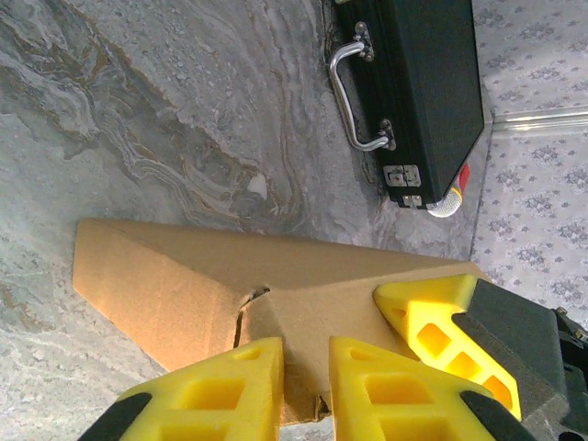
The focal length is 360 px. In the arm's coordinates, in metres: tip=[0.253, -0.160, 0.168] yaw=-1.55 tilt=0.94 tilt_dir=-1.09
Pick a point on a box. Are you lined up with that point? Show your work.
Box: at (193, 293)
Where the gripper would land, going straight down: (222, 326)
Gap right in the picture ≈ -0.003 m
Gap up in the picture ≈ 0.009 m
Picture right, in the arm's axes = (cos(yaw), sin(yaw)) = (cos(-1.55), sin(-1.55)) = (0.021, -1.000)
Picture up, in the arm's axes = (-sin(yaw), cos(yaw)) = (1.000, 0.021)
Move = gap right × picture right + gap up × picture up = -0.003 × (0.021, -1.000) + 0.009 × (1.000, 0.021) = (0.009, 0.003) m
New position = tip + move = (0.253, -0.160) + (0.009, 0.003) = (0.262, -0.157) m
Length of the move = √(0.009² + 0.003²) = 0.009 m
Lined up (within 0.02 m)? 0.009 < 0.02, so yes
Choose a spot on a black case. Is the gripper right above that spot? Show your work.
Black case: at (419, 84)
Where the gripper would land, going straight down: (222, 326)
Gap right in the picture ≈ 0.278 m
Gap up in the picture ≈ 0.144 m
Picture right, in the arm's axes = (cos(yaw), sin(yaw)) = (cos(-1.55), sin(-1.55)) = (0.021, -1.000)
Picture up, in the arm's axes = (-sin(yaw), cos(yaw)) = (1.000, 0.021)
Move = gap right × picture right + gap up × picture up = 0.278 × (0.021, -1.000) + 0.144 × (1.000, 0.021) = (0.150, -0.275) m
New position = tip + move = (0.253, -0.160) + (0.150, -0.275) = (0.403, -0.435) m
Length of the move = √(0.150² + (-0.275)²) = 0.313 m
Lined up (within 0.02 m)? 0.313 ≥ 0.02, so no
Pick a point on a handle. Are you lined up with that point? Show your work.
Handle: at (354, 48)
Where the gripper would land, going straight down: (222, 326)
Gap right in the picture ≈ 0.222 m
Gap up in the picture ≈ 0.171 m
Picture right, in the arm's axes = (cos(yaw), sin(yaw)) = (cos(-1.55), sin(-1.55)) = (0.021, -1.000)
Picture up, in the arm's axes = (-sin(yaw), cos(yaw)) = (1.000, 0.021)
Move = gap right × picture right + gap up × picture up = 0.222 × (0.021, -1.000) + 0.171 × (1.000, 0.021) = (0.176, -0.218) m
New position = tip + move = (0.253, -0.160) + (0.176, -0.218) = (0.429, -0.378) m
Length of the move = √(0.176² + (-0.218)²) = 0.280 m
Lined up (within 0.02 m)? 0.280 ≥ 0.02, so no
